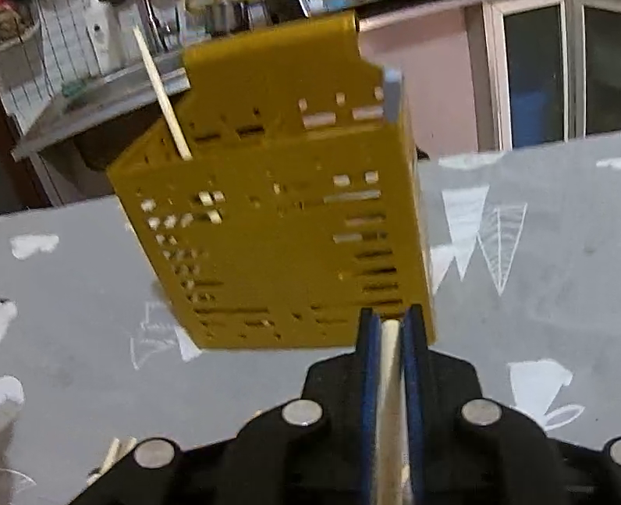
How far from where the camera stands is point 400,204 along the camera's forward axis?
0.212 metres

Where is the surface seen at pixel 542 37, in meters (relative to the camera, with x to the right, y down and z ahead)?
(0.667, -0.622, 1.183)

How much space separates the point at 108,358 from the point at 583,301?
30.6 centimetres

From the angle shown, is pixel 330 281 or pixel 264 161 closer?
pixel 264 161

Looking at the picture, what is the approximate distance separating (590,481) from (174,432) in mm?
235

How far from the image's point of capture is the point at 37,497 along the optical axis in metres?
0.226

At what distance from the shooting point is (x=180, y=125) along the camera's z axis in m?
0.288

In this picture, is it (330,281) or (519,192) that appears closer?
(330,281)

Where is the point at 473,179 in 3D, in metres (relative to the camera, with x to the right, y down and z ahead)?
(0.127, -0.056, 0.359)

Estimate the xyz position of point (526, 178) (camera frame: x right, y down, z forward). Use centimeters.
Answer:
(16.7, -5.6, 34.2)

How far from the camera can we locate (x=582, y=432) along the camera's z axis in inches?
7.26

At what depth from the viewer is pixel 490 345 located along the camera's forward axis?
9.56 inches

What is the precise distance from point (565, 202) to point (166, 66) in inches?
41.36

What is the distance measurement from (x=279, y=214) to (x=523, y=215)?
7.28 inches

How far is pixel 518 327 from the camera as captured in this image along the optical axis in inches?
9.66

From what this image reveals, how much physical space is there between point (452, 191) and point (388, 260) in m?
0.153

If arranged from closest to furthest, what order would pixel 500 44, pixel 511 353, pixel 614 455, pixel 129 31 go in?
pixel 614 455, pixel 511 353, pixel 500 44, pixel 129 31

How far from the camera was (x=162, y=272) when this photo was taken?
0.269 m

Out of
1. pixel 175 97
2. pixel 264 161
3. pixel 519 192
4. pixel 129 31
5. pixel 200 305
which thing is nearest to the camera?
pixel 264 161

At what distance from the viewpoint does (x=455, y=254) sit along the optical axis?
30.8 centimetres

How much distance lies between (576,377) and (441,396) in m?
0.168

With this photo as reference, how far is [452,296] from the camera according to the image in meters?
0.279

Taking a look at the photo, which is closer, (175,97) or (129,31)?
(175,97)
